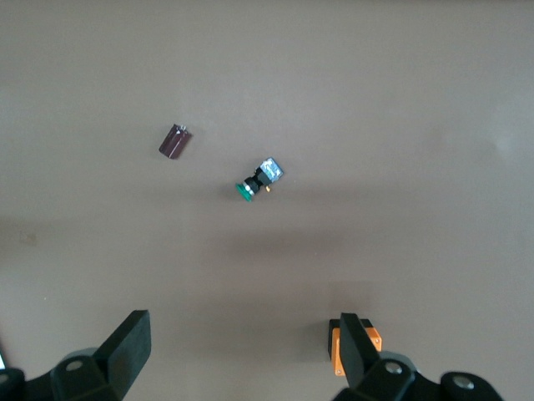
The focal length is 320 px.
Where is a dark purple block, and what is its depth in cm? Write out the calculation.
Position in the image: (178, 137)
Opposite edges: (166, 155), (185, 127)
Span in pixels = √((185 − 166)² + (155 − 127)²) = 34 px
Real span ≈ 5.6 cm
Depth = focal length × real span / span in pixels = 320 × 5.6 / 34 = 52.7 cm
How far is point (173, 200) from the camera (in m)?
0.558
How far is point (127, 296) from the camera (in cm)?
58.6
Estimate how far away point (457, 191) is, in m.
0.563
